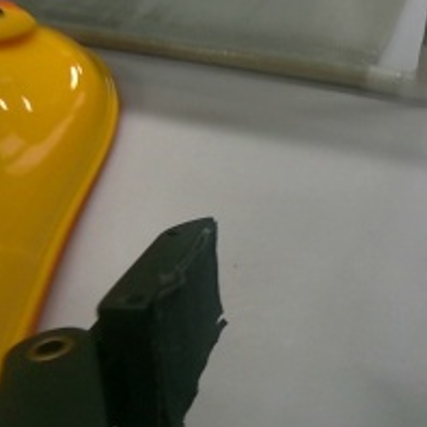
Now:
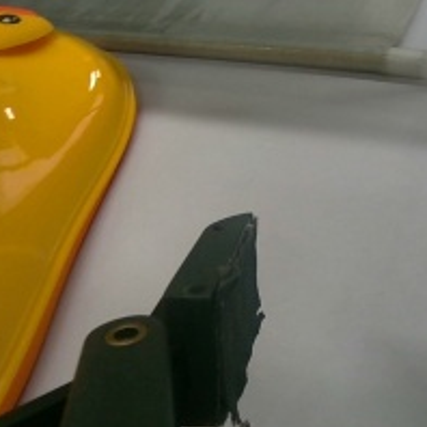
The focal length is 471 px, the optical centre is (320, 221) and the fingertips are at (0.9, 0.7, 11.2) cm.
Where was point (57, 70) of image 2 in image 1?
[39, 65]
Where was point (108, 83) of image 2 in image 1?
[90, 80]
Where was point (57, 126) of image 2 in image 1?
[40, 123]
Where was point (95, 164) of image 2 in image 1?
[80, 163]
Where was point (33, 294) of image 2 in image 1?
[23, 294]
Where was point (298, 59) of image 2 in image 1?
[281, 69]
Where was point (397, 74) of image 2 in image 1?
[376, 90]
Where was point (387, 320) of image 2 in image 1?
[366, 332]
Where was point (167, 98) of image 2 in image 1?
[148, 98]
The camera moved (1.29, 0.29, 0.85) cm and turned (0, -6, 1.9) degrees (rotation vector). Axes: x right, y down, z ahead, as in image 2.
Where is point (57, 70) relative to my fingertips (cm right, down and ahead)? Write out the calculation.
Match in image 1: (39, 65)
Lens distortion: small
Corrected for the turn = (39, 65) rotated by (0, 6, -1.9) degrees = (98, 82)
Parallax in x = 98 - 57 = 41 px
Pixels from centre = 98 - 320 = -222 px
Depth = (focal length * move right - pixels from centre * move ahead) / parallax = (471 * 1.29 - (-222) * 0.85) / 41 = (607.59 - (-188.7)) / 41 = 796.29 / 41 = 19.4 cm
Right of the camera ~ -11.0 cm
Down from the camera ~ -6.3 cm
From the fingertips = (right, down, depth) - fingertips = (-11.0, -6.3, 19.4) - (0.9, 0.7, 11.2) = (-11.9, -7.0, 8.2) cm
Between the fingers? no
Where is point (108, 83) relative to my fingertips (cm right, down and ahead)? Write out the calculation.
Match in image 1: (90, 80)
Lens distortion: small
Corrected for the turn = (90, 80) rotated by (0, 6, -1.9) degrees = (144, 93)
Parallax in x = 144 - 108 = 36 px
Pixels from centre = 144 - 320 = -176 px
Depth = (focal length * move right - pixels from centre * move ahead) / parallax = (471 * 1.29 - (-176) * 0.85) / 36 = (607.59 - (-149.6)) / 36 = 757.19 / 36 = 21.0 cm
Right of the camera ~ -9.6 cm
Down from the camera ~ -6.3 cm
From the fingertips = (right, down, depth) - fingertips = (-9.6, -6.3, 21.0) - (0.9, 0.7, 11.2) = (-10.5, -7.0, 9.8) cm
Between the fingers? no
